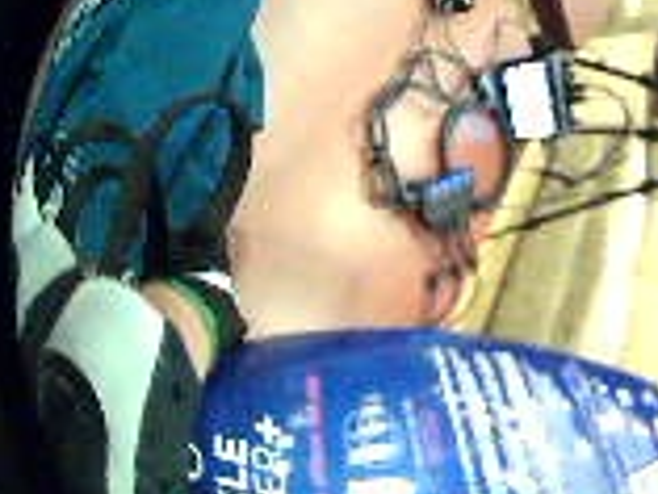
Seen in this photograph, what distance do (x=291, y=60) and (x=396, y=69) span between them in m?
0.107

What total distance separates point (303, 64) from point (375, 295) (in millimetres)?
219

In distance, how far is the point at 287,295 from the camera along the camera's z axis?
310 mm

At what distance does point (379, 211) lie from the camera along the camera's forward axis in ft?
1.092

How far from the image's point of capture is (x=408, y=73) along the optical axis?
1.016 feet

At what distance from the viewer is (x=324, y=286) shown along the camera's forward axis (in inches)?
12.65

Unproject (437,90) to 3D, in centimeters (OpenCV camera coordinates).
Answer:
(9.9, -16.1, 32.3)

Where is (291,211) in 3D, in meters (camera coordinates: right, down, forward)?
(-0.033, -0.028, 0.306)

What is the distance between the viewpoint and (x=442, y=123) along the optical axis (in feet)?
1.121

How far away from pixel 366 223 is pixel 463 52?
0.738ft

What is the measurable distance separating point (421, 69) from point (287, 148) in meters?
0.156

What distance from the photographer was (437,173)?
0.349 metres

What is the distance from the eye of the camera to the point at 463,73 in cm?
34.4

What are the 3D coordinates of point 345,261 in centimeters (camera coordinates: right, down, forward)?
(1.5, 1.3, 32.6)

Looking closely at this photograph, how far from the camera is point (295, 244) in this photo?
1.009ft

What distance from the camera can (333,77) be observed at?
0.986 feet

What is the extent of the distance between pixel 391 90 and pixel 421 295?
0.693 feet
